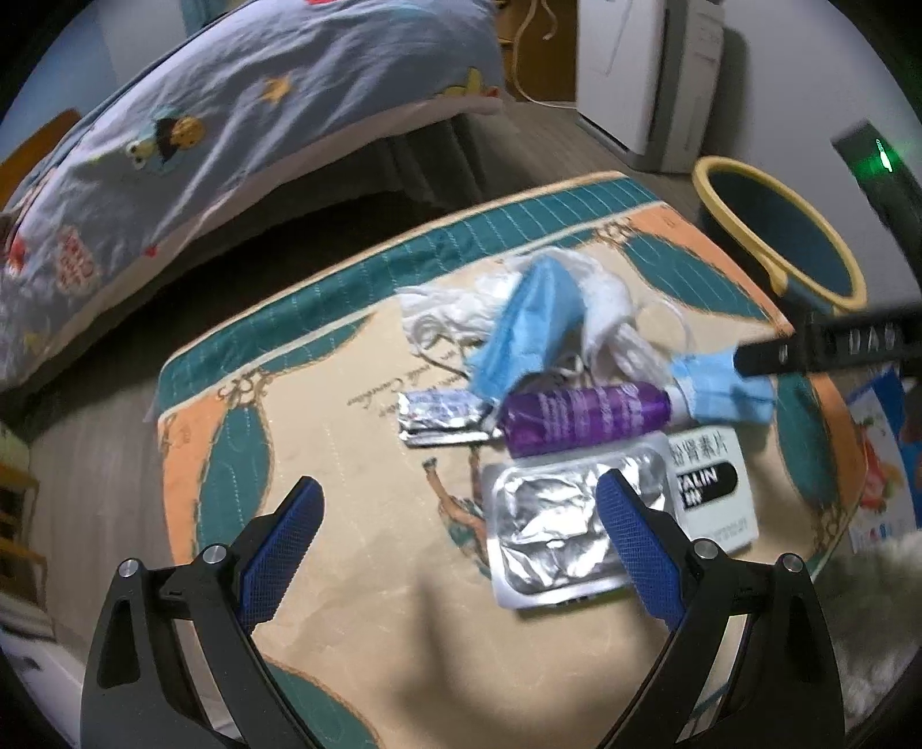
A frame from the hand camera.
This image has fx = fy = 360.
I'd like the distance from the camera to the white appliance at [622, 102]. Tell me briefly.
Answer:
The camera is 0.644m from the white appliance at [622, 102].
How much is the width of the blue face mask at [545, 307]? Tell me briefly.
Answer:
Roughly 0.037m.
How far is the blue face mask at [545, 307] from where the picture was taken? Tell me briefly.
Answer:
0.183m, roughly.
